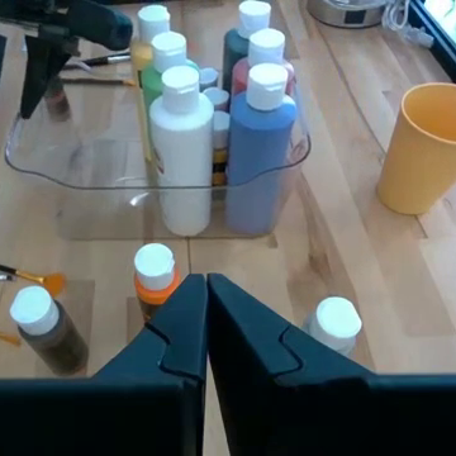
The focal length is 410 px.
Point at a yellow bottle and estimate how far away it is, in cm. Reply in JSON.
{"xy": [143, 56], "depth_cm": 33.3}
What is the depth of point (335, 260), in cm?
38.5
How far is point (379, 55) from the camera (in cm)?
57.6
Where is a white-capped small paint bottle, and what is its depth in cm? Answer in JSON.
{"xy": [332, 324], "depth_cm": 24.4}
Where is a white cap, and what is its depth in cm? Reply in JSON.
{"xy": [33, 309], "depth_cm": 26.1}
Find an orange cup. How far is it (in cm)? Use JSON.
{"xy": [452, 120], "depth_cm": 37.3}
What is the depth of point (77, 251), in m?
0.407
